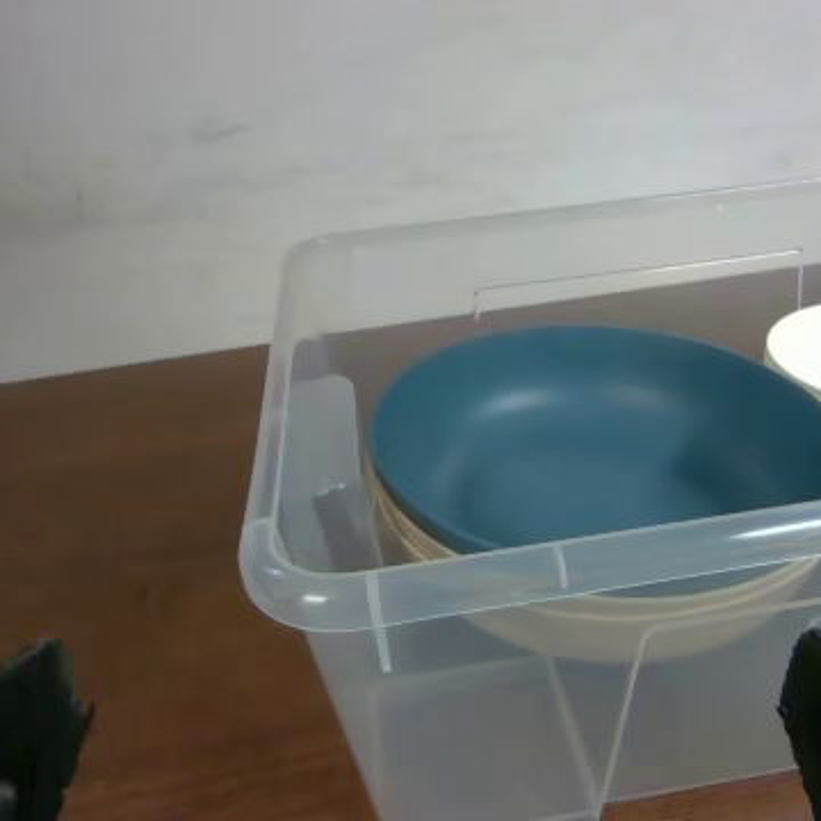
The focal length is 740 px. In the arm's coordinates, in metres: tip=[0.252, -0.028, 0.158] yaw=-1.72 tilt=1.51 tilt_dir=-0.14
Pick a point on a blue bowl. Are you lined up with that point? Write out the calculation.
Blue bowl: at (562, 432)
Where the gripper would land if lowered straight down: below the image
Error right in the image ≈ 0.053 m
Error up in the image ≈ 0.274 m
Image right, in the arm's axes = (cos(yaw), sin(yaw)) = (cos(-1.72), sin(-1.72)) = (-0.149, -0.989)
Image up, in the arm's axes = (-sin(yaw), cos(yaw)) = (0.989, -0.149)
Move = error right * image right + error up * image up = 0.053 * (-0.149, -0.989) + 0.274 * (0.989, -0.149) = (0.263, -0.093) m
Target = tip + move = (0.252, -0.028) + (0.263, -0.093) = (0.515, -0.121) m
Length of the move = sqrt(0.263^2 + (-0.093)^2) = 0.279 m
Lined up (within 0.02 m)? 0.279 >= 0.02, so no
